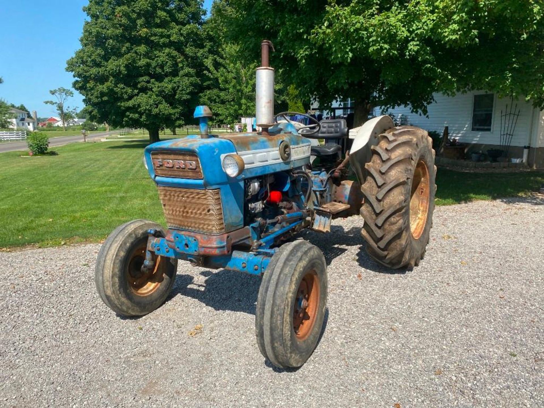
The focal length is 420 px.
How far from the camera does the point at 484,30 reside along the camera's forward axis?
7.81 meters

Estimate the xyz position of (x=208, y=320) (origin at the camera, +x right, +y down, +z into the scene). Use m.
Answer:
(-0.59, 1.07, 3.83)

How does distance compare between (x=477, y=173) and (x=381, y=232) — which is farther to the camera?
(x=477, y=173)

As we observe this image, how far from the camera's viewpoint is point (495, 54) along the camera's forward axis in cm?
837

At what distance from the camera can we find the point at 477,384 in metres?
2.83

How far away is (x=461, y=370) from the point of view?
299cm

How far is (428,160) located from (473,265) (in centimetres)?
138

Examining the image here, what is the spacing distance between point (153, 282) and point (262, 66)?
2.28 metres

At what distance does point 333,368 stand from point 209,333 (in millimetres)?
1132

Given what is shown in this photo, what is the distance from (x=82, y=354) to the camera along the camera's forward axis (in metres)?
3.34

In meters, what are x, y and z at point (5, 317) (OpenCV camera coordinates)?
(-2.55, 1.09, 3.99)

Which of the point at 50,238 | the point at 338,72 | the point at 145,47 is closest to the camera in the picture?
the point at 50,238

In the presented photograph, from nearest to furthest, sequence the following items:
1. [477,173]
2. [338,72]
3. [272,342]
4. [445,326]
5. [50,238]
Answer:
[272,342]
[445,326]
[50,238]
[338,72]
[477,173]

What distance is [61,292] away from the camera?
452 centimetres

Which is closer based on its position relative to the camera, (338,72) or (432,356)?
(432,356)

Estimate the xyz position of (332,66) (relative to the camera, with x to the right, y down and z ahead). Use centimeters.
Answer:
(135, -309, 934)

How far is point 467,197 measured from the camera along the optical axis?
8.99 meters

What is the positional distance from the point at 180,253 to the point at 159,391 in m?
1.09

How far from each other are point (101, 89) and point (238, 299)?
24.0 meters

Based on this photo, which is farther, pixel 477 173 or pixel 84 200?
pixel 477 173

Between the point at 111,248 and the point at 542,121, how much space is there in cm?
1355

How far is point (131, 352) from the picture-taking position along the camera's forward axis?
335 cm

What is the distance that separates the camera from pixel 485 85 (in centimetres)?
843
